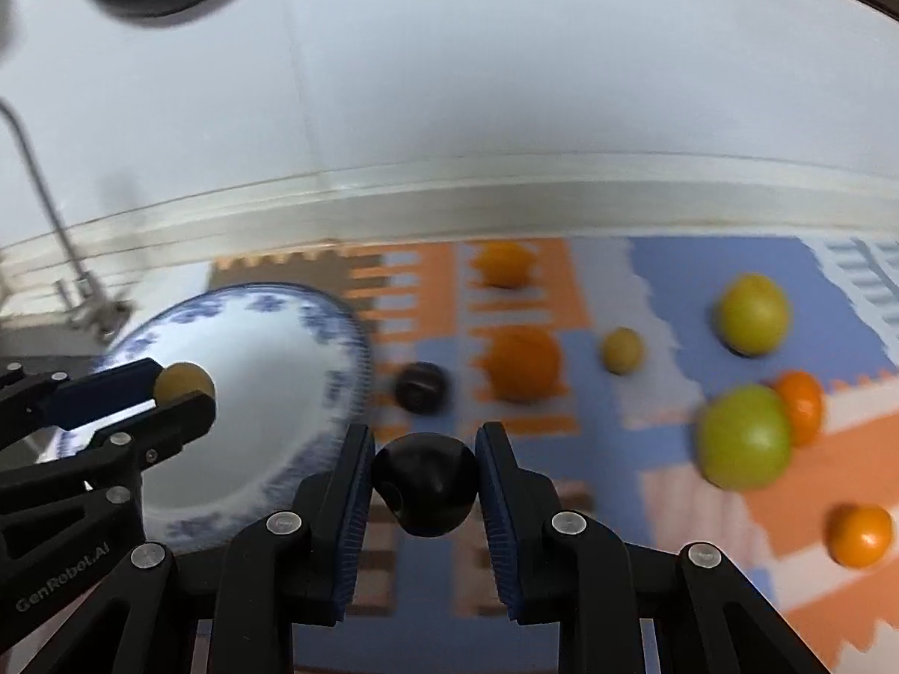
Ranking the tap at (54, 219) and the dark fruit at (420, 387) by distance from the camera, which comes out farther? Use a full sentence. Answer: Comparing the dark fruit at (420, 387) and the tap at (54, 219), the more distant object is the tap.
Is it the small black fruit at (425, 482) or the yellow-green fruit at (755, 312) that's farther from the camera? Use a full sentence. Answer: Seen from the camera, of the small black fruit at (425, 482) and the yellow-green fruit at (755, 312) the further one is the yellow-green fruit.
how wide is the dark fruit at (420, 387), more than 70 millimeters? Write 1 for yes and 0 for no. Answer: 0
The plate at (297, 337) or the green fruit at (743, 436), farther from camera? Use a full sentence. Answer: When the plate at (297, 337) and the green fruit at (743, 436) are compared by camera distance, the farther is the plate.
